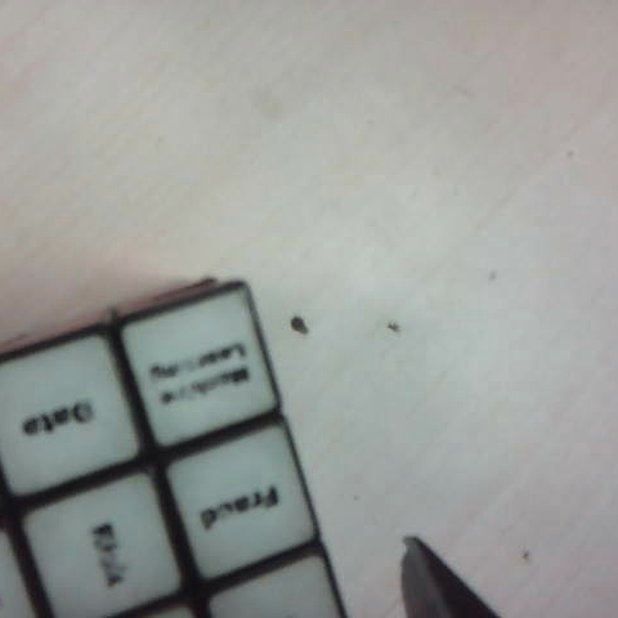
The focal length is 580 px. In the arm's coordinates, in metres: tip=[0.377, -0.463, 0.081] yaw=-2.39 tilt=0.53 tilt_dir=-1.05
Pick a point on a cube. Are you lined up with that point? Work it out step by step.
Cube: pixel (238, 492)
Going straight down, the gripper lands at: (174, 544)
Gap right in the picture ≈ 0.008 m
Gap up in the picture ≈ 0.013 m
Picture right, in the arm's axes = (cos(yaw), sin(yaw)) = (cos(-2.39), sin(-2.39)) = (-0.731, -0.683)
Picture up, in the arm's axes = (-sin(yaw), cos(yaw)) = (0.683, -0.731)
Move = gap right × picture right + gap up × picture up = 0.008 × (-0.731, -0.683) + 0.013 × (0.683, -0.731) = (0.003, -0.015) m
Target = tip + move = (0.377, -0.463) + (0.003, -0.015) = (0.380, -0.478) m
Length of the move = √(0.003² + (-0.015)²) = 0.015 m
Lined up (within 0.02 m)? 0.015 < 0.02, so yes
